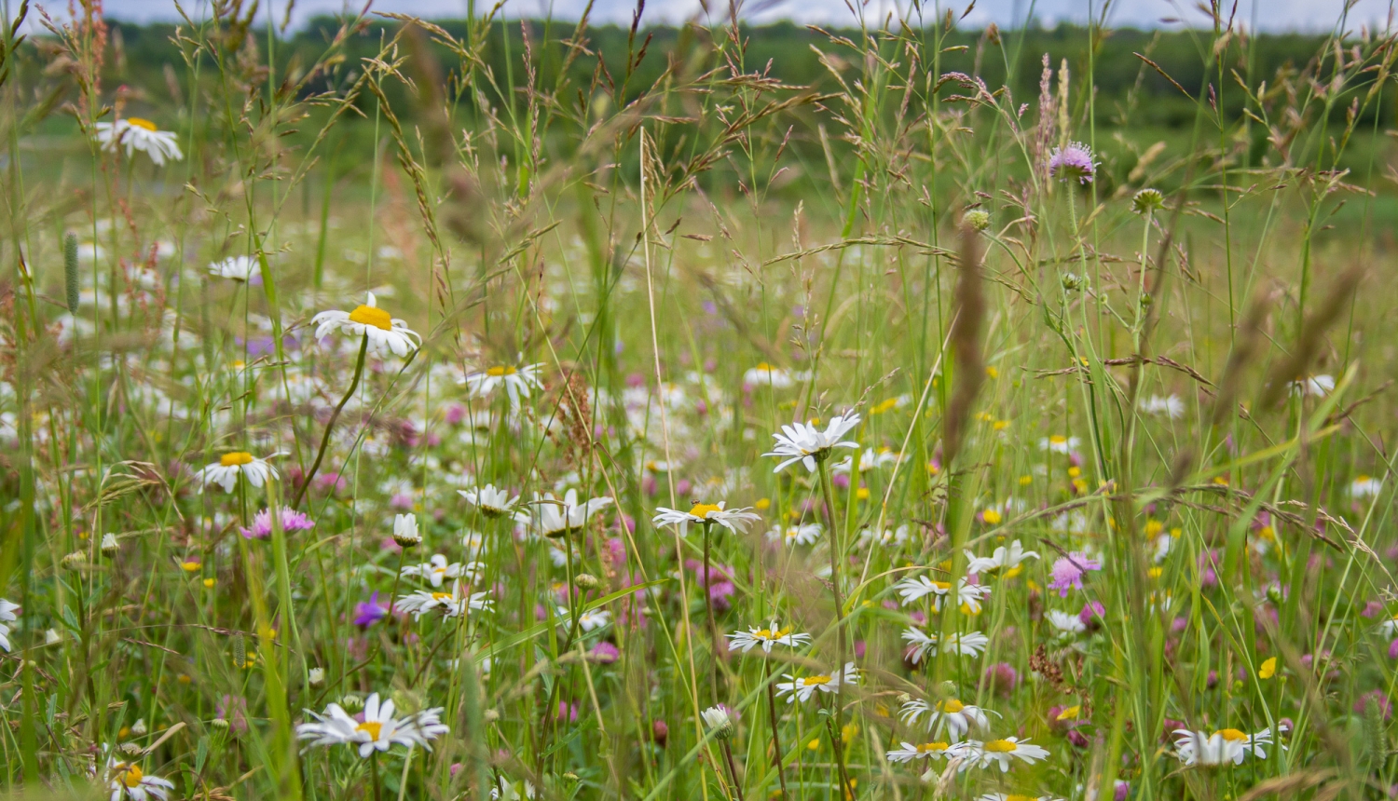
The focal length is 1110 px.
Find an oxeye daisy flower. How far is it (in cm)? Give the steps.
Pixel: (372, 727)
Edges: (296, 727), (447, 727)
Size in the image = 447 − 296 = 151 px
Real size ≈ 5.0 cm
Depth = focal length × real size ÷ size in the image = 1110 × 5.0 ÷ 151 = 36.8 cm
